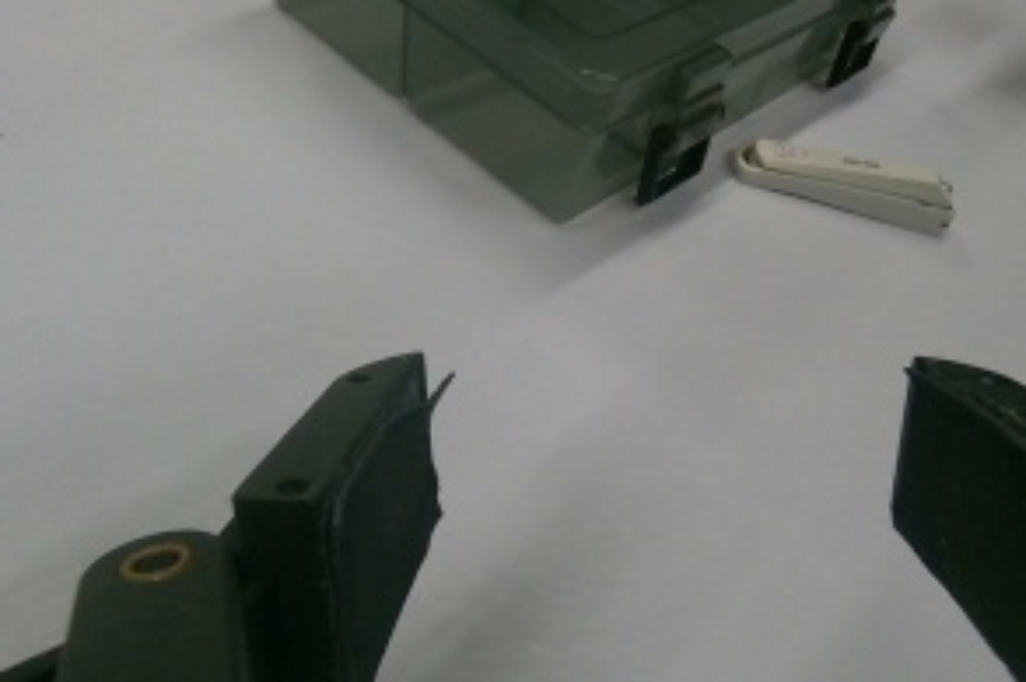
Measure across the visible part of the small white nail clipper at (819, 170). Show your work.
Real size ≈ 6.8 cm
Edge pixels: (743, 149), (949, 207)
Size in pixels = √((949 − 743)² + (207 − 149)²) = 214 px
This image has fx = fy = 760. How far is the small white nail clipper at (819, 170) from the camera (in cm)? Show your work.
Distance from the camera = focal length × real size / size in pixels = 760 × 6.8 / 214 = 24.1 cm
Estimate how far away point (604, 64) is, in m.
0.180
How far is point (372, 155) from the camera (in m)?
0.208
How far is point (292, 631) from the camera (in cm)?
7.2
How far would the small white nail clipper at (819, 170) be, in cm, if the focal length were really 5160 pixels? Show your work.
Distance from the camera = focal length × real size / size in pixels = 5160 × 6.8 / 214 = 164.0 cm
